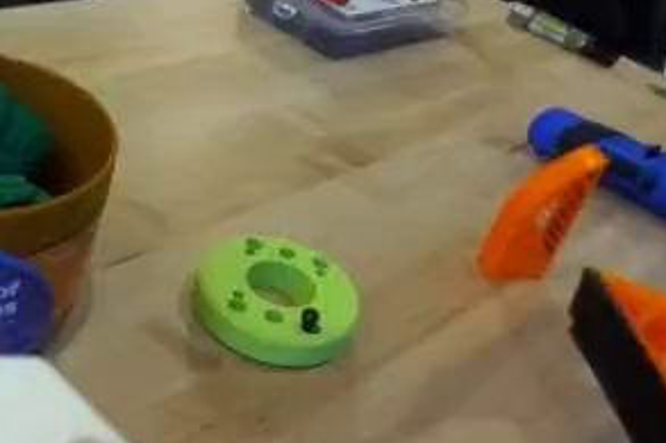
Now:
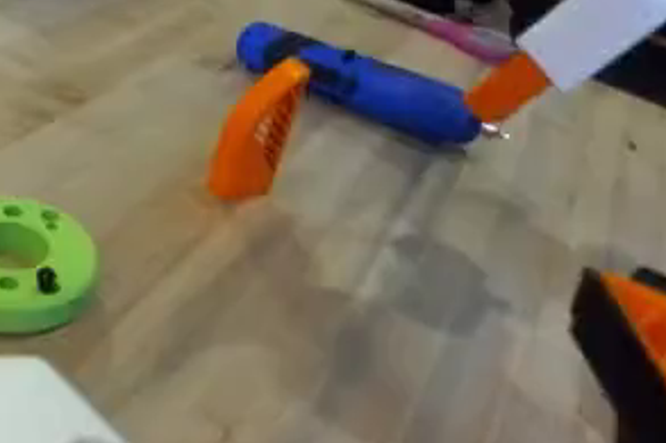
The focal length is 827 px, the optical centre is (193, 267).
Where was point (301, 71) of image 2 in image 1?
[596, 161]
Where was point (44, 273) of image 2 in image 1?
[308, 314]
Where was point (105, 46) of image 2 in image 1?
[394, 115]
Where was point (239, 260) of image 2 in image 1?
[500, 339]
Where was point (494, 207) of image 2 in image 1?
out of view
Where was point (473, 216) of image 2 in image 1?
out of view
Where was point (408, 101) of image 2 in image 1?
out of view
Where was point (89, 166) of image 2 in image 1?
[362, 225]
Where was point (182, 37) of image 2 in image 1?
[473, 114]
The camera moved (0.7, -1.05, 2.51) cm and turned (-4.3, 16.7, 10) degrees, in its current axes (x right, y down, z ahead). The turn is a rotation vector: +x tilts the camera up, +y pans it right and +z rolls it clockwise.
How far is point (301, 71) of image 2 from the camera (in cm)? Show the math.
Match in image 1: (596, 161)
Lens distortion: small
With the camera's turn undone = (596, 161) rotated by (4.3, -16.7, -10) degrees = (306, 65)
Disparity in y = 65 - 71 = -6 px, too small to triangulate
Depth ≈ 49.2 cm
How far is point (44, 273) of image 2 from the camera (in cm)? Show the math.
Match in image 1: (308, 314)
Lens distortion: small
With the camera's turn undone = (308, 314) rotated by (4.3, -16.7, -10) degrees = (67, 252)
Disparity in x = 67 - 44 = 23 px
Pixels from centre = 67 - 193 = -126 px
Depth = (focal length × move right - pixels from centre × move ahead) / disparity = (827 × 0.7 - (-126) × 2.51) / 23 = (578.9 - (-316.26)) / 23 = 895.16 / 23 = 38.9 cm
